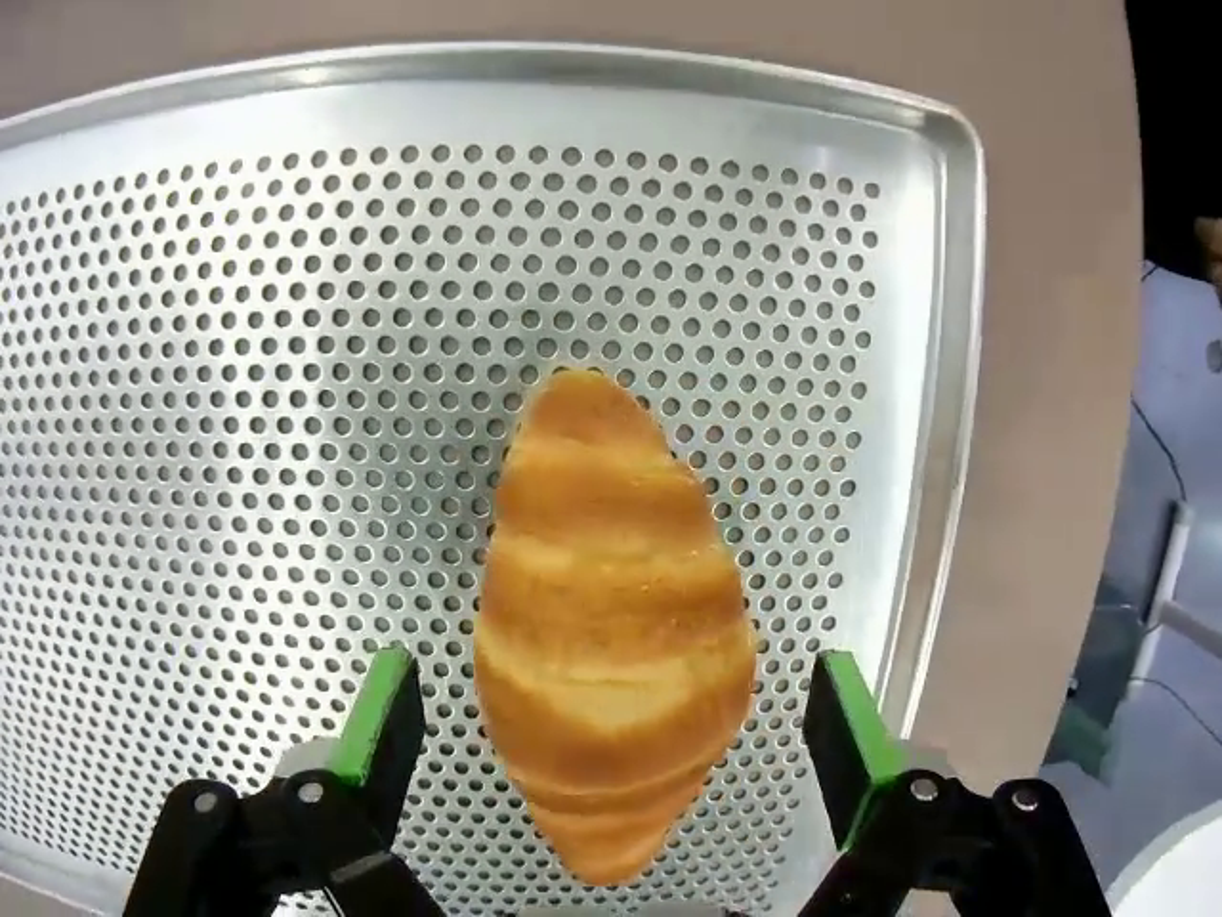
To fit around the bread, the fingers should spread 6.3 centimetres.
